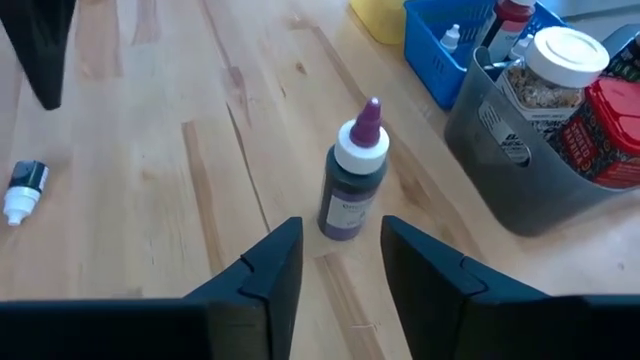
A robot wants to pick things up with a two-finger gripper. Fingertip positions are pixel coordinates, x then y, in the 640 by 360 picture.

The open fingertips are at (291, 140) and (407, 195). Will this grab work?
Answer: No

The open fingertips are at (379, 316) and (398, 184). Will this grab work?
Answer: No

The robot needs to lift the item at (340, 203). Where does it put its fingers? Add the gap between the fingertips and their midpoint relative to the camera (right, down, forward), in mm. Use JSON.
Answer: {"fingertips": [[307, 122], [417, 174]], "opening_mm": 65, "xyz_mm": [22, -16, 171]}

